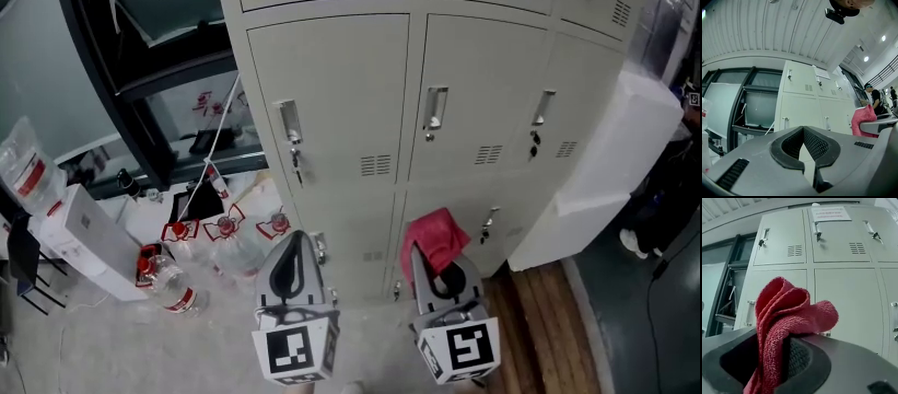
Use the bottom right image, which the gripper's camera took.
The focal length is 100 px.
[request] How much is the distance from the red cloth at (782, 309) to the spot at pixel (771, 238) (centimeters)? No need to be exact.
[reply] 53 cm
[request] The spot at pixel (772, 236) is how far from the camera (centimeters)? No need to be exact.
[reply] 49 cm
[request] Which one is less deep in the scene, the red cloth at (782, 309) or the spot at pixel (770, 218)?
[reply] the red cloth at (782, 309)
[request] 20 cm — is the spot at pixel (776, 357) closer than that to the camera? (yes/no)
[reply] yes
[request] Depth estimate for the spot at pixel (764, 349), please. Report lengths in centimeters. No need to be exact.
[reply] 8 cm
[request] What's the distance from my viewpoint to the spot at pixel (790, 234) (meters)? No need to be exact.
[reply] 0.48 m
